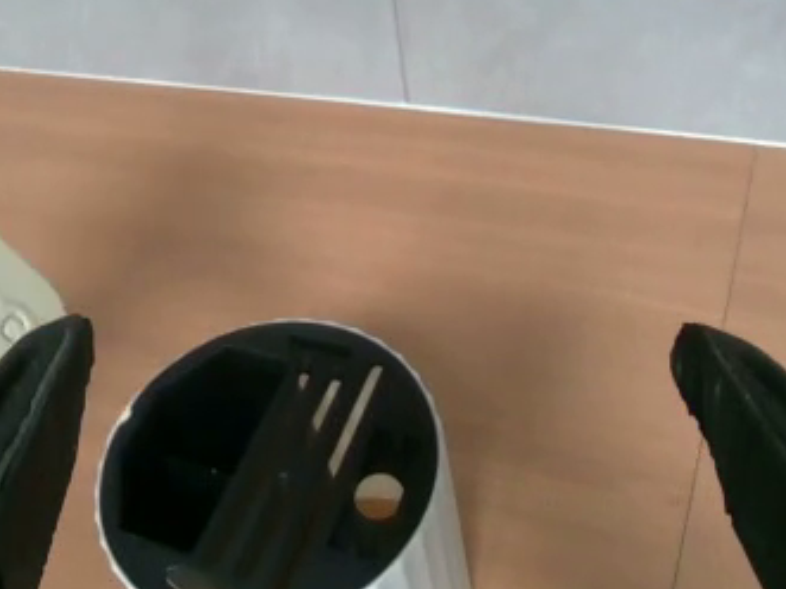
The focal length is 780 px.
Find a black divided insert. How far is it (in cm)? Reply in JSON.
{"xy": [274, 450], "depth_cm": 32.6}
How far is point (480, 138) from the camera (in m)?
0.750
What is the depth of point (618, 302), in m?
0.596
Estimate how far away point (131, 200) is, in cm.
79.5
